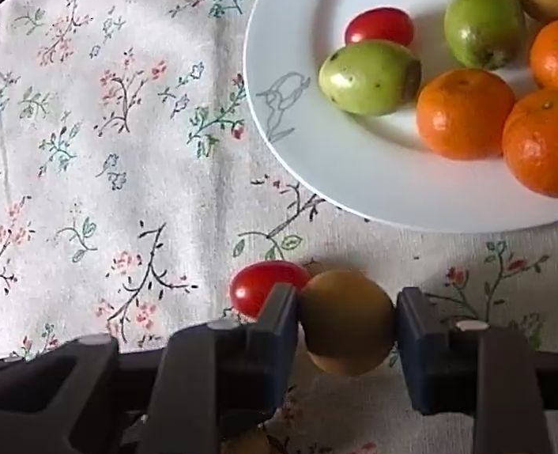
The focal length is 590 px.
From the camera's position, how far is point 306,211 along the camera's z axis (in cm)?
22.0

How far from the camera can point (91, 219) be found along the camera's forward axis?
27.7 cm

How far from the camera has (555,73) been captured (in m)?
0.163

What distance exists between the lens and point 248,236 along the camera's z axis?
227 millimetres

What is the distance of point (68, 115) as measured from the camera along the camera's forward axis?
32.5 centimetres

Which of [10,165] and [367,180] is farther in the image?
[10,165]

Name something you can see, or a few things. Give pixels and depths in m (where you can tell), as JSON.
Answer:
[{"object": "brown fruit", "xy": [347, 322], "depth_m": 0.132}, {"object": "cherry tomato", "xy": [265, 287]}]

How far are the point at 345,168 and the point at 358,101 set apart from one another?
0.024 m

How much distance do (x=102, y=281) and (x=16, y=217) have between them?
94 mm

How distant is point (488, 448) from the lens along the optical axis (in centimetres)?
6.4

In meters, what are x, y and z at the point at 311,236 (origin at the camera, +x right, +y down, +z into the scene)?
(0.012, 0.003, 0.214)

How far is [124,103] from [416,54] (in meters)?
0.160

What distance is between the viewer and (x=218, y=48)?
27.5 centimetres

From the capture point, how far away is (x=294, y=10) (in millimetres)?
248

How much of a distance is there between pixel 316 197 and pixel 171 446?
0.161 m

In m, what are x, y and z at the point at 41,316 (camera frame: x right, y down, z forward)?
(-0.117, 0.046, 0.271)

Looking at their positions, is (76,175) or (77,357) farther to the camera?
(76,175)

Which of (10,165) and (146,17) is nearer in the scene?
(146,17)
